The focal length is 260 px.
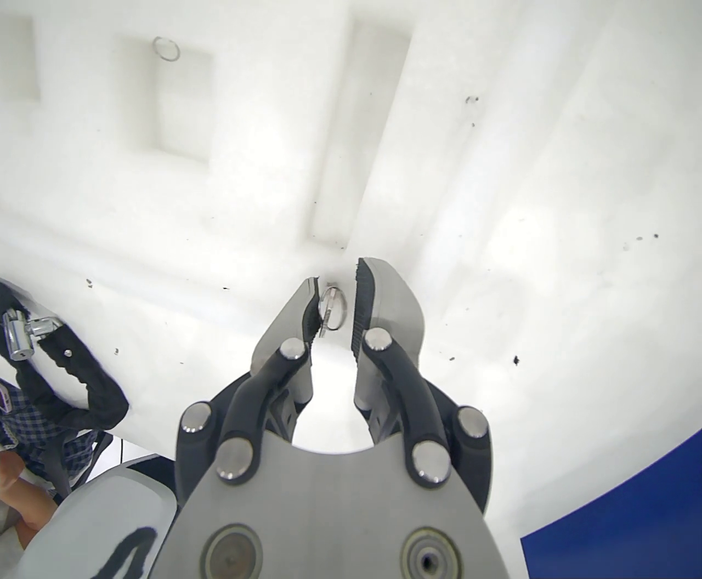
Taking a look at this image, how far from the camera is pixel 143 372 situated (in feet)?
0.868

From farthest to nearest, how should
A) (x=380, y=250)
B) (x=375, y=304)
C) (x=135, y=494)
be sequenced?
(x=135, y=494)
(x=380, y=250)
(x=375, y=304)

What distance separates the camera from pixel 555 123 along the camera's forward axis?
0.111 m

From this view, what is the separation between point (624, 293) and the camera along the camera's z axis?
14.3 cm

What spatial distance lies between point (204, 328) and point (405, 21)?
0.756 feet

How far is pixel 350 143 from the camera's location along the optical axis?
0.347 ft

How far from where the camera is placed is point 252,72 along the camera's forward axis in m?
0.099

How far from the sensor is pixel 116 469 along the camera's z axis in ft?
1.383

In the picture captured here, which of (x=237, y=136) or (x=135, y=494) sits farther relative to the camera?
(x=135, y=494)

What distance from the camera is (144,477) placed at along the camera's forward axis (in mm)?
418

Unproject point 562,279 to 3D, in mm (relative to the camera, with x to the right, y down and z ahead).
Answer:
(127, 0, 146)

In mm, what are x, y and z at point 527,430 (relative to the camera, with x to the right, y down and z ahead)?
(156, 129, 213)

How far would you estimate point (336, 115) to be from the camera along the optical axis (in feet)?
0.334

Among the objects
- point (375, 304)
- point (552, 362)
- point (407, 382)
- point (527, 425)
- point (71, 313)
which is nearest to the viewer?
point (407, 382)

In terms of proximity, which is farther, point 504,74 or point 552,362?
point 552,362

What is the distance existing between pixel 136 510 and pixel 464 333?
54.6 centimetres

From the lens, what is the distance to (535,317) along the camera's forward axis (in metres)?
0.161

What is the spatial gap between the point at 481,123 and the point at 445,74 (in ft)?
0.070

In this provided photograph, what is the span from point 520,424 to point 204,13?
0.323 metres

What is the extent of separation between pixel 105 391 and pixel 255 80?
0.354 meters

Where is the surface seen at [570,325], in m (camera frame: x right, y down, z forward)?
(0.145, 0.029, 0.159)

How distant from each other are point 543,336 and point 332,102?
0.611ft
